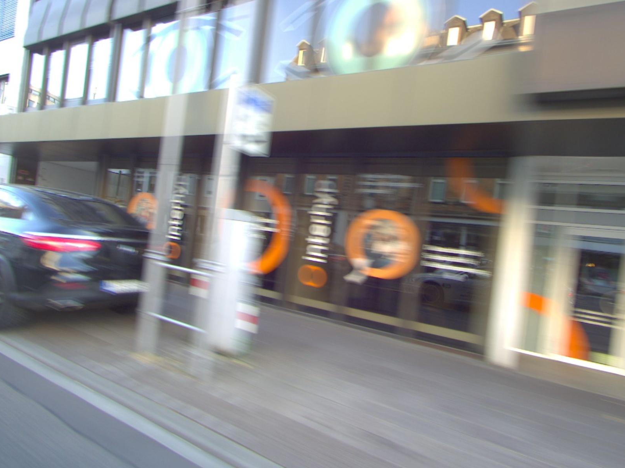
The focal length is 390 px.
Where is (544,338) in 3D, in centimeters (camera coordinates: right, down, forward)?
(396, 172, 659)

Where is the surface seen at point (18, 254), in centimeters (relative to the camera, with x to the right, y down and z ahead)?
(-324, 21, 418)

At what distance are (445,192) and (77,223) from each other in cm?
704

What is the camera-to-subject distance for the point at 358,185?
22.4 feet

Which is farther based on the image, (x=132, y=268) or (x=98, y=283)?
(x=132, y=268)

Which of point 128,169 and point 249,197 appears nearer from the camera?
point 249,197

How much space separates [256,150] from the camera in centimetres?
489

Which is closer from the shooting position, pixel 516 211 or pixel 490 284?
pixel 516 211

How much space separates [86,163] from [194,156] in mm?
6196

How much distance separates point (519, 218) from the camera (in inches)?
221

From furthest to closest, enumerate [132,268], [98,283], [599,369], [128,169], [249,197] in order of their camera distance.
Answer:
[128,169], [249,197], [599,369], [132,268], [98,283]

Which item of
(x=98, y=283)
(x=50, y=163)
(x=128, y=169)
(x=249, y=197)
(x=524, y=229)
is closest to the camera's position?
(x=98, y=283)

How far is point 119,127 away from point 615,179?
9.07m

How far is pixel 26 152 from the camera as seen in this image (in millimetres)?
13557

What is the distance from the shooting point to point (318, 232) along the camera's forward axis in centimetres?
725

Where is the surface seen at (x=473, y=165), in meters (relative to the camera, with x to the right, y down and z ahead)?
(2.55, -1.04, 6.20)

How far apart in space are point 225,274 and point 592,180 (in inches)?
240

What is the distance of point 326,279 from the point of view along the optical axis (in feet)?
29.4

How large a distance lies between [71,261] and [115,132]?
15.1 ft

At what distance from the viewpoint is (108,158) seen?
10804 mm

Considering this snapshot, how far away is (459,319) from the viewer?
9615 mm

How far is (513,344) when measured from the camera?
622cm

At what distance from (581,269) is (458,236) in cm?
429
